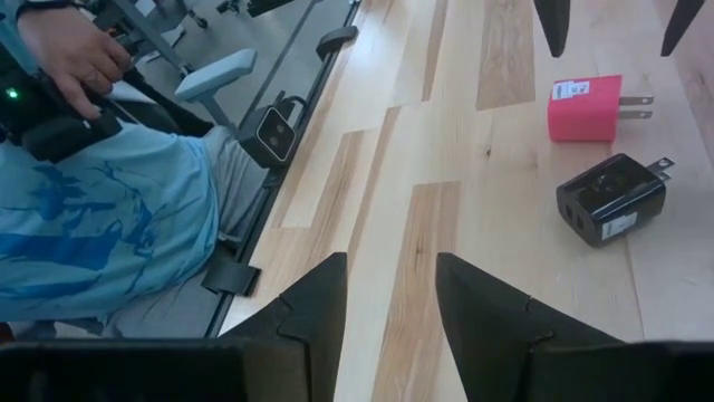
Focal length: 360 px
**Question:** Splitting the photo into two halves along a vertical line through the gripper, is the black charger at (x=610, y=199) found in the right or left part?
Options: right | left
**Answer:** right

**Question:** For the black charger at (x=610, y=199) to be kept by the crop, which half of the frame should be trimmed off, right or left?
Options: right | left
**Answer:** left

